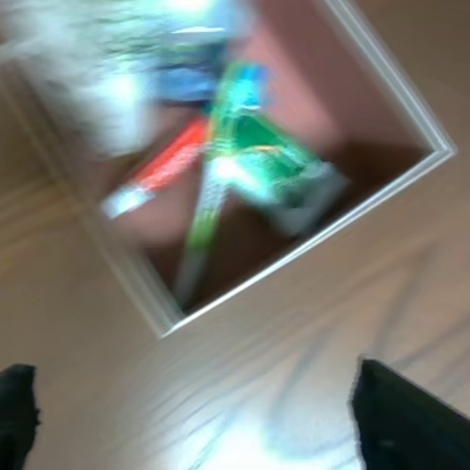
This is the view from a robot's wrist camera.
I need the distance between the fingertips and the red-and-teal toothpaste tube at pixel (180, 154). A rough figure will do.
The red-and-teal toothpaste tube at pixel (180, 154) sits 237mm from the gripper's fingertips.
